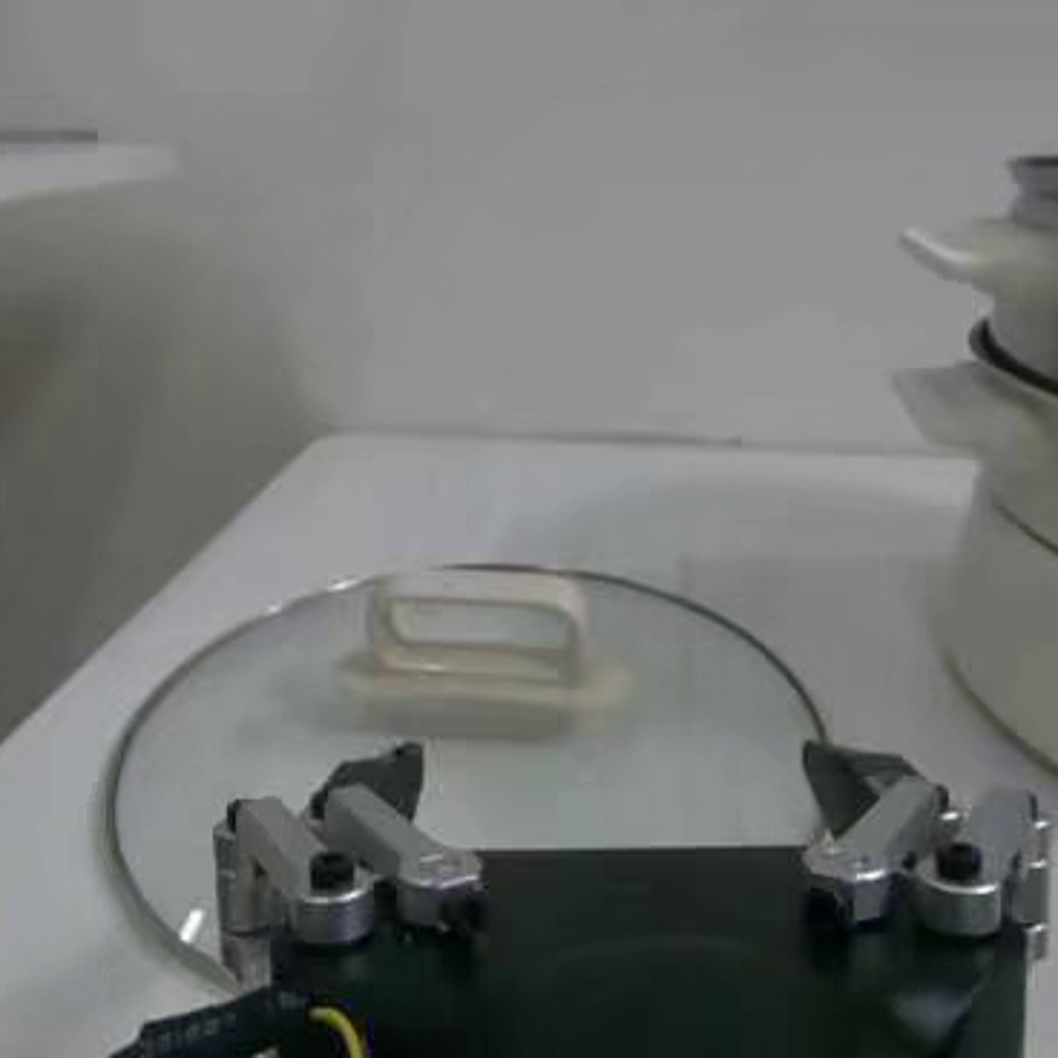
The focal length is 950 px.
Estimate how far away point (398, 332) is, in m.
0.707
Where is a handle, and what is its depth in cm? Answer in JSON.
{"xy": [426, 639], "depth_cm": 38.0}
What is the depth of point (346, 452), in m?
0.696
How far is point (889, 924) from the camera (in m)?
0.148
